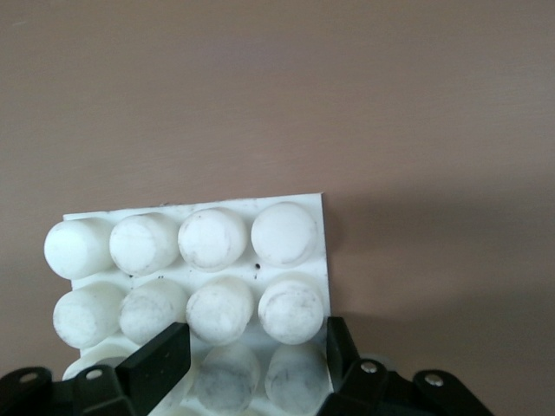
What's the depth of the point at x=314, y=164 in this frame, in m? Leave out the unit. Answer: 0.158
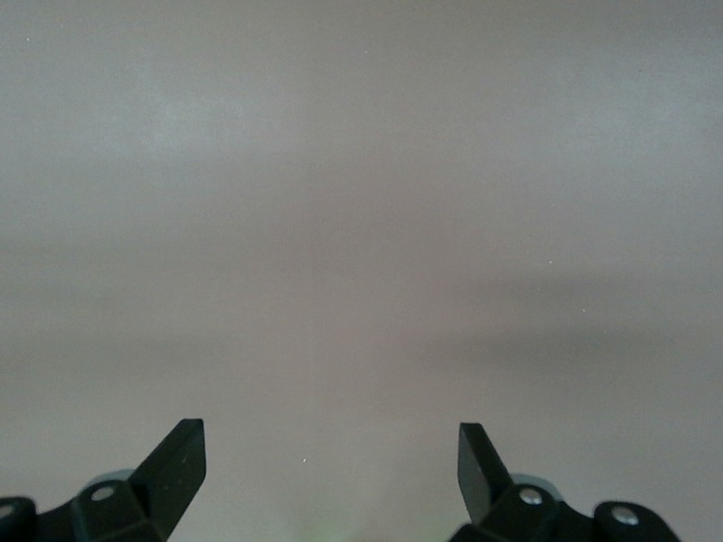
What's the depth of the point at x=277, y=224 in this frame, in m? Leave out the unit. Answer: 0.543
